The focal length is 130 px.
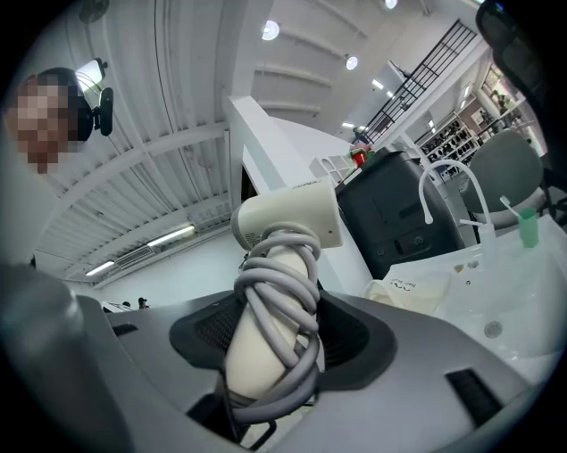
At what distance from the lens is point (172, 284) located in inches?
118.78

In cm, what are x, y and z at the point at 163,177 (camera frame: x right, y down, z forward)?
(-189.3, -78.0, 163.7)

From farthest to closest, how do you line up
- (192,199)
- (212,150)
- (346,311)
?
1. (192,199)
2. (212,150)
3. (346,311)

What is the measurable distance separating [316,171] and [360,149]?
1.665 m

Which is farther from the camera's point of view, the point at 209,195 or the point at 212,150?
the point at 209,195

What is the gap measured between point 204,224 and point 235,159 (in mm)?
2526

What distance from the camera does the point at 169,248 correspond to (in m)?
3.397

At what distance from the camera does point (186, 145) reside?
1462 millimetres

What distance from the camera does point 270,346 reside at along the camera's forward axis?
6.4cm

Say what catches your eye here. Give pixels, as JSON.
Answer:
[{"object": "bag", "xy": [415, 289]}]

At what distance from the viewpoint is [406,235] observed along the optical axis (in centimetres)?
55.1

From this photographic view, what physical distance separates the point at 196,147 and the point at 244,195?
5.720ft

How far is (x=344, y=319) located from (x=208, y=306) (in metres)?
0.077

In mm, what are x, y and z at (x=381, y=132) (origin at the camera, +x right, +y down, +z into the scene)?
(3913, -3729, 3990)

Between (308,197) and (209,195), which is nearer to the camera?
(308,197)

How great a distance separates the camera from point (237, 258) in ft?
12.836

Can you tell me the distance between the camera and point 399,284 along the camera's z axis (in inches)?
14.17

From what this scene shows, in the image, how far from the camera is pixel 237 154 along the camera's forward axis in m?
1.842
